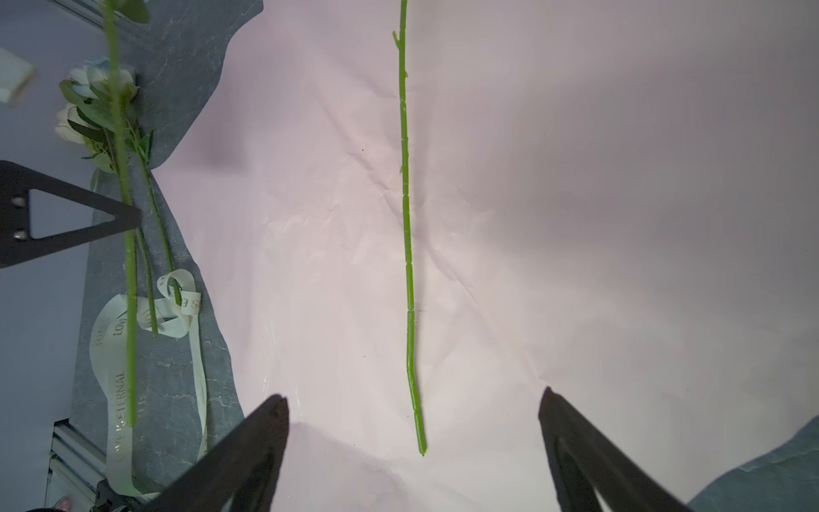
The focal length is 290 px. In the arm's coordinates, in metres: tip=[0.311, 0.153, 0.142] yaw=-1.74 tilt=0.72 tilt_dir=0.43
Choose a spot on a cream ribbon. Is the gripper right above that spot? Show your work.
Cream ribbon: at (177, 318)
Going straight down, the gripper lands at: (487, 340)
Error right in the image ≈ -0.392 m
Error up in the image ≈ -0.005 m (measured parallel to the ground, though from here the point appears above the landing spot)
Image right, in the arm's axes = (cos(yaw), sin(yaw)) = (cos(-1.74), sin(-1.74)) = (-0.168, -0.986)
Image up, in the arm's axes = (-sin(yaw), cos(yaw)) = (0.986, -0.168)
Move = error right × image right + error up × image up = -0.392 × (-0.168, -0.986) + (-0.005) × (0.986, -0.168) = (0.061, 0.387) m
New position = tip + move = (0.311, 0.153) + (0.061, 0.387) = (0.372, 0.540) m
Distance to move = √(0.061² + 0.387²) = 0.392 m
Lined up (within 0.02 m)? 0.392 ≥ 0.02, so no
